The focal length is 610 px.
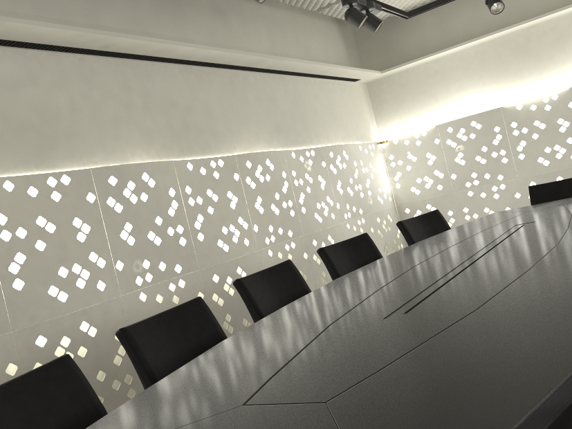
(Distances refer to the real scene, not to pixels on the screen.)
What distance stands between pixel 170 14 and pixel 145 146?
0.97 meters

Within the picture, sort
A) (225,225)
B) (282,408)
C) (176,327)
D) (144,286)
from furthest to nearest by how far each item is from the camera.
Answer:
(225,225), (144,286), (176,327), (282,408)

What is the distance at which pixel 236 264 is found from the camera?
381 centimetres

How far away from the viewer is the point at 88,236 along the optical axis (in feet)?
9.75

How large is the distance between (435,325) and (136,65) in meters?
2.72

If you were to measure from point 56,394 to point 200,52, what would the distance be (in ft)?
8.52

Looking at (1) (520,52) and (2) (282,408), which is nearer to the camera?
(2) (282,408)

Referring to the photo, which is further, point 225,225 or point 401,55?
point 401,55

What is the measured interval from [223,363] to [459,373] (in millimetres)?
669

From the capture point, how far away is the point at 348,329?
1544 mm

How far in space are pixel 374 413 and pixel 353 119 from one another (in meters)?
5.02

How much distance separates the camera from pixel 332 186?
506cm

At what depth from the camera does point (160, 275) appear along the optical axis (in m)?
3.33

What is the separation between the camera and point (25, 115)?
288 cm

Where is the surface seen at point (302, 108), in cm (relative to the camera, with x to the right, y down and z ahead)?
(14, -87, 503)

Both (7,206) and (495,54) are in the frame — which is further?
(495,54)

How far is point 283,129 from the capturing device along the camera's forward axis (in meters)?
4.73

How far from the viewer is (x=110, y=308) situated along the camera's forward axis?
298 centimetres

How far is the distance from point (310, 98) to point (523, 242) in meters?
3.17

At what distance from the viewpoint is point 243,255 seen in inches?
153

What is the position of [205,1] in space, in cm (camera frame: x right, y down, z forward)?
(-56, -146, 421)

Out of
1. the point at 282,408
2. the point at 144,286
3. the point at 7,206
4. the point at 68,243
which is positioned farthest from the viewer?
the point at 144,286

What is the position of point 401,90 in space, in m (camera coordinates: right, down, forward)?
(1.14, -1.22, 6.00)
